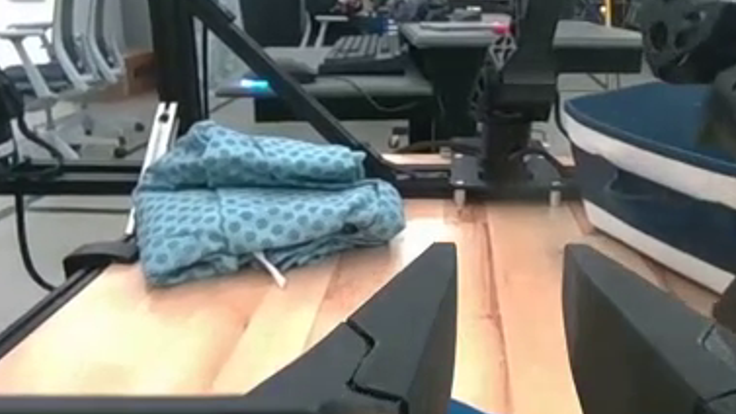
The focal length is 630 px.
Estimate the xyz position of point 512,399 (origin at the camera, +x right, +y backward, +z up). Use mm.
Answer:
(89, -386, -117)

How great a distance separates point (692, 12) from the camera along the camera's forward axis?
0.319m

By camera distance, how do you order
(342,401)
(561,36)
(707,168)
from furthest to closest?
1. (561,36)
2. (707,168)
3. (342,401)

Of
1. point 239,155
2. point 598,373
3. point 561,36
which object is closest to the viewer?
point 598,373

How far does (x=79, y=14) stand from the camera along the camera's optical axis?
3715 millimetres

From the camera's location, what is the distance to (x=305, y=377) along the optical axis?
0.210ft

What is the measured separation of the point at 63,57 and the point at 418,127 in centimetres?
312.2

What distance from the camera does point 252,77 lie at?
1.056 meters

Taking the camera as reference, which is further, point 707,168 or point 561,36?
point 561,36

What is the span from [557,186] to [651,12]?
1.157ft

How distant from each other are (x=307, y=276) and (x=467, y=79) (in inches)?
23.70

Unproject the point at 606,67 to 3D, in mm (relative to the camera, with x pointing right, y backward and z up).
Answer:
(422, -1058, 247)

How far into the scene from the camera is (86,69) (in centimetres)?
374.0

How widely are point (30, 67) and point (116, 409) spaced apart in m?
3.979

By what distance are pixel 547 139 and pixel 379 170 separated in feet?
0.710

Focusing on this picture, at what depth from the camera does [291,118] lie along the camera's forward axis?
1.075 m

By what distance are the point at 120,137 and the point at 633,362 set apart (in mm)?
4128

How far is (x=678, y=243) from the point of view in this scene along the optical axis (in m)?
0.482

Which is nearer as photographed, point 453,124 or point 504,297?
point 504,297

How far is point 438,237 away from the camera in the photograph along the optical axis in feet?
2.025

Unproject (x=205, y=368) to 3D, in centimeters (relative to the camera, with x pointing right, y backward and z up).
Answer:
(-10.2, -43.7, -10.3)

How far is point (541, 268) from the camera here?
1.787 feet

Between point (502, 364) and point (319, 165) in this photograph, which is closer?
point (502, 364)
